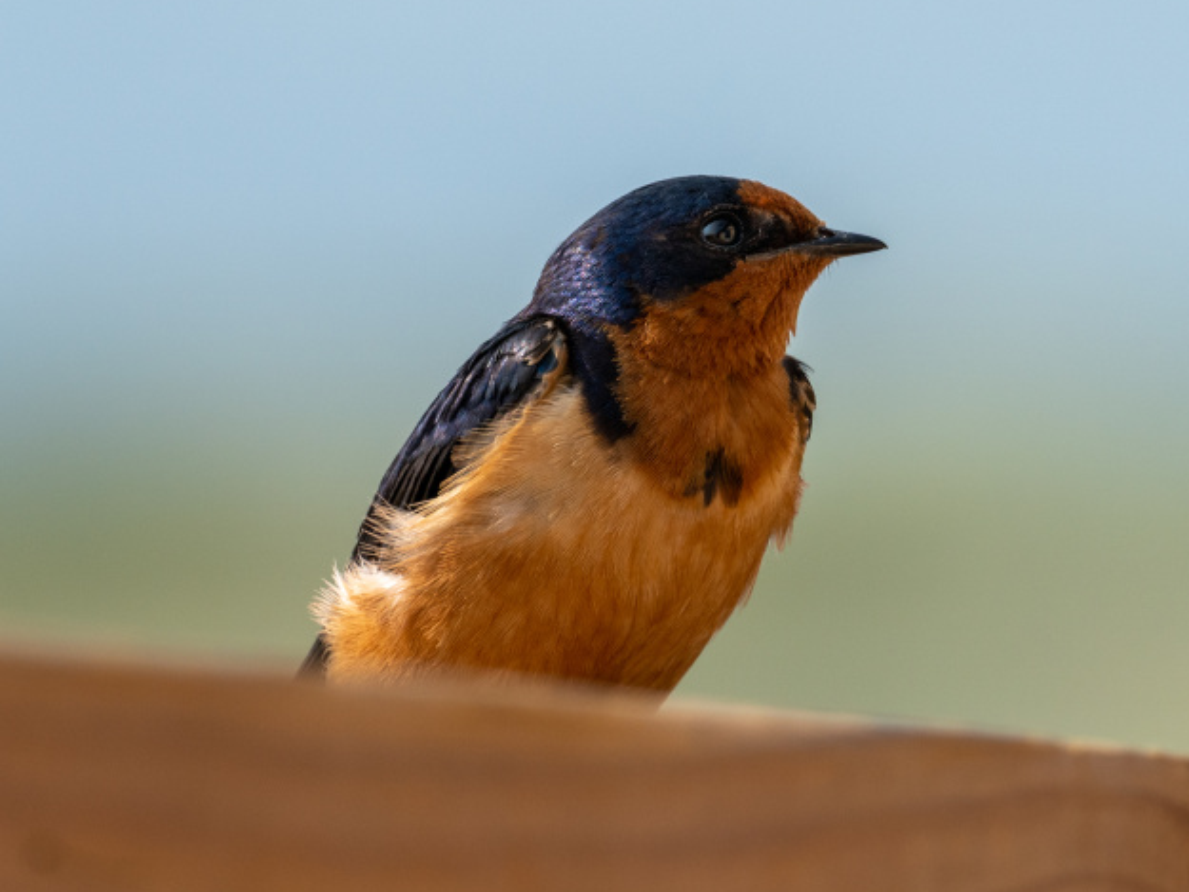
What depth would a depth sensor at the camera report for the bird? 33.6 centimeters.
